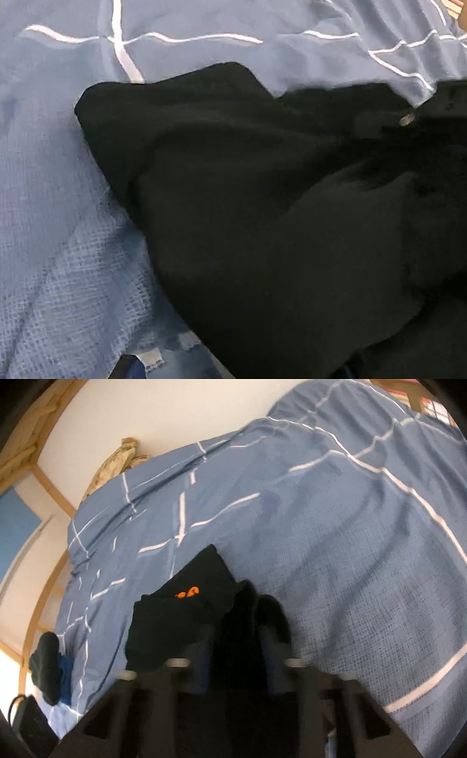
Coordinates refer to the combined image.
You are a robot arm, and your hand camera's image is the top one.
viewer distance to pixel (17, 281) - 12.8 centimeters.
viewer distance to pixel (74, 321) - 11.9 centimeters.
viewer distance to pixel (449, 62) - 47.7 centimeters.
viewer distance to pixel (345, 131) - 19.1 centimeters.
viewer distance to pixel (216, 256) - 12.6 centimeters.
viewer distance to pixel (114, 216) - 15.9 centimeters.
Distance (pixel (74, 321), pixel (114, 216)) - 5.3 centimeters.
